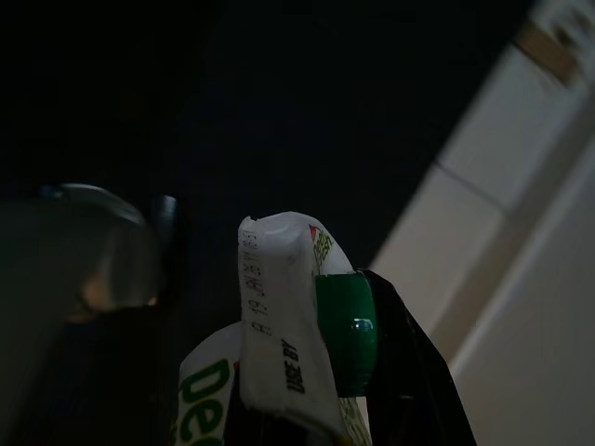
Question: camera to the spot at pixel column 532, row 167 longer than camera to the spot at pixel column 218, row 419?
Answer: yes

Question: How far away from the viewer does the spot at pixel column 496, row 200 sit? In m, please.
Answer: 0.686

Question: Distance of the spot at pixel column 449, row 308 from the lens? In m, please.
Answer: 0.708

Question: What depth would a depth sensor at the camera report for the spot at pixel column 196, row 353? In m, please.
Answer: 0.080

